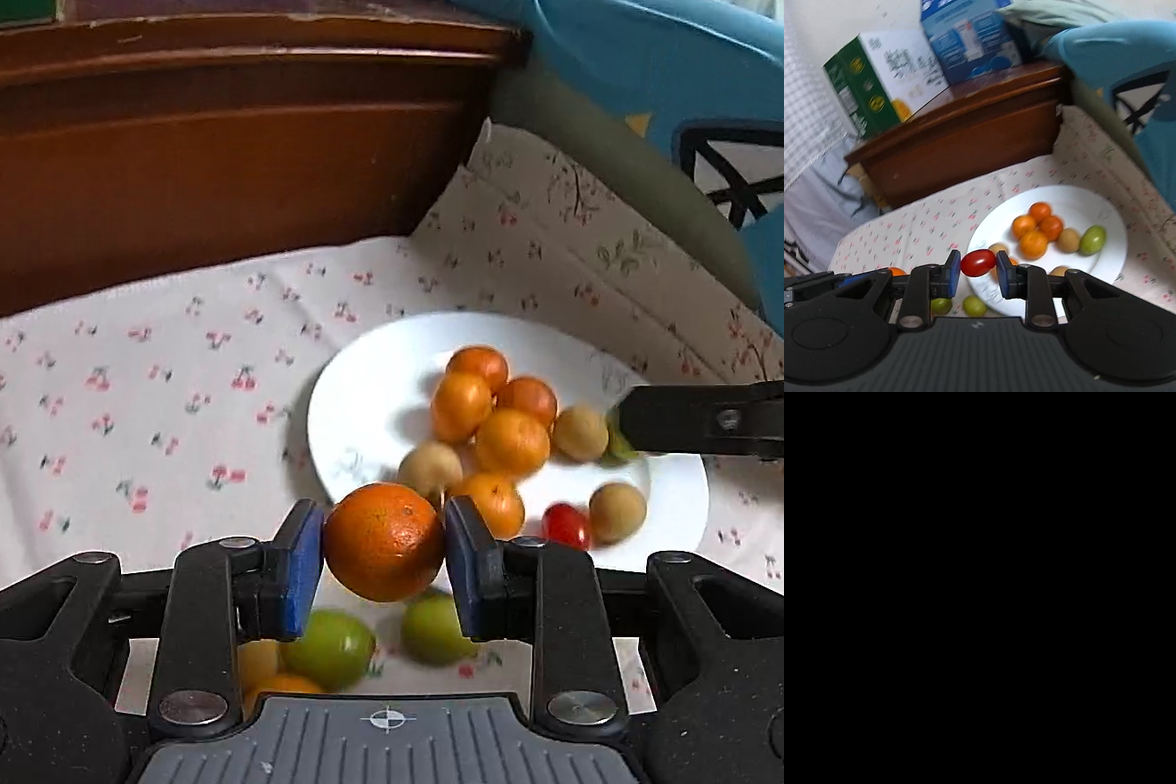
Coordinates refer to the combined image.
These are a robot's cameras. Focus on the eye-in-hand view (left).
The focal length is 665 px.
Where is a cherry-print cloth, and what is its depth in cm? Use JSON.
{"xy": [33, 435], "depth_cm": 28.4}
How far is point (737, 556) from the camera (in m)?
0.287
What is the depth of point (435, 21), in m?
0.382
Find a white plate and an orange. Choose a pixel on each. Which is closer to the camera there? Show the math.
White plate: at (371, 398), depth ≈ 33.9 cm
Orange: at (385, 543), depth ≈ 14.1 cm
Comparison: 14.1 < 33.9
Closer to the camera: orange
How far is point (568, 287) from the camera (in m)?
0.416
